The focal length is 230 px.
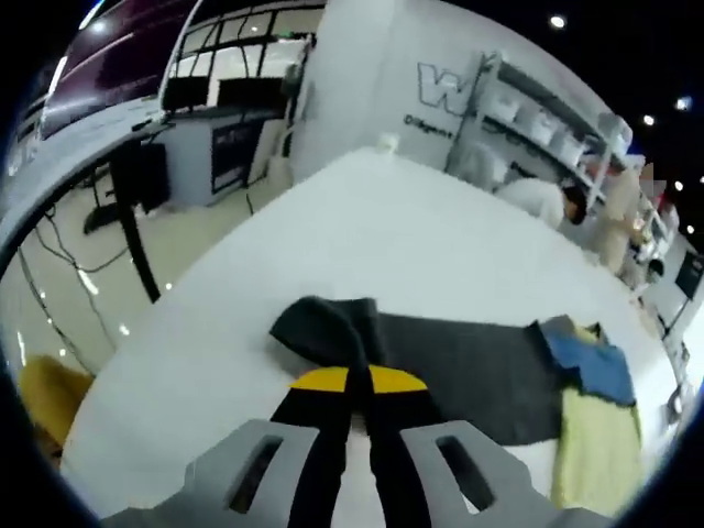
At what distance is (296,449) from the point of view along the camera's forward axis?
0.049 m

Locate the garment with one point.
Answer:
(439, 358)

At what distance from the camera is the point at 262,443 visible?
5.0 cm

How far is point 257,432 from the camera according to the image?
0.172 feet
